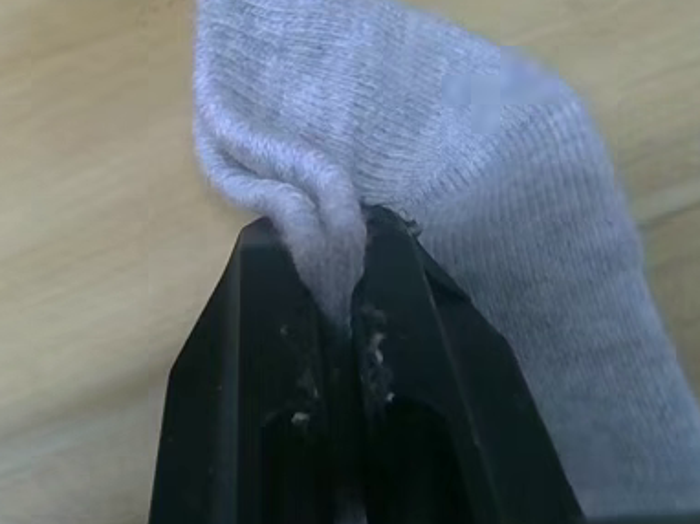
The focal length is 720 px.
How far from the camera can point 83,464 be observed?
10.9cm

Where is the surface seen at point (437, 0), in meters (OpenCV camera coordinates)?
(0.016, -0.049, 0.133)

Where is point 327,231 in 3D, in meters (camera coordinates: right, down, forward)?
(-0.003, -0.004, 0.091)

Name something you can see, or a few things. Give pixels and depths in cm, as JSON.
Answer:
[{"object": "light grey sock", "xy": [486, 156], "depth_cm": 10.2}]

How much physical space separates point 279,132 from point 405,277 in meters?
0.033

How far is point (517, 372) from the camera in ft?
0.242

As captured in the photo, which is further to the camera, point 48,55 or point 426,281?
point 48,55

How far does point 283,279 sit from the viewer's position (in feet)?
0.266

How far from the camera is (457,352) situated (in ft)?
0.245

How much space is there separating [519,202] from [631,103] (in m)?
0.041

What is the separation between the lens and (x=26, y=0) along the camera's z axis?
0.133 m

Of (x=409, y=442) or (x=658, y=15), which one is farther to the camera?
(x=658, y=15)

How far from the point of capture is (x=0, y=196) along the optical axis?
0.394 ft

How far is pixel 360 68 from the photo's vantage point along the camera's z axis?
10.4 centimetres

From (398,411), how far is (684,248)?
75 millimetres

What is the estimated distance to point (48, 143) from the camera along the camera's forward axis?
0.123 m
